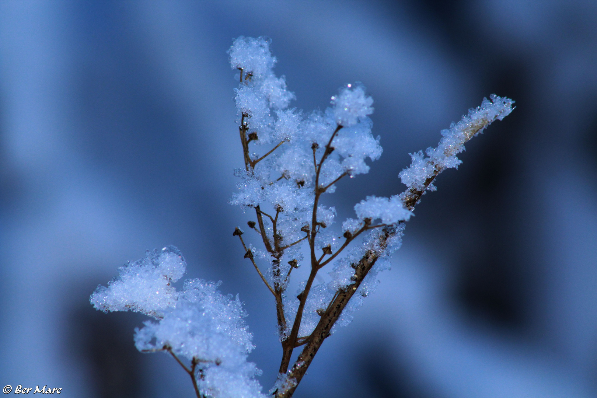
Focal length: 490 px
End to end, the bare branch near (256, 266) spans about 1.2 cm.
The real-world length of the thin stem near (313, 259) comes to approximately 4.0 cm.
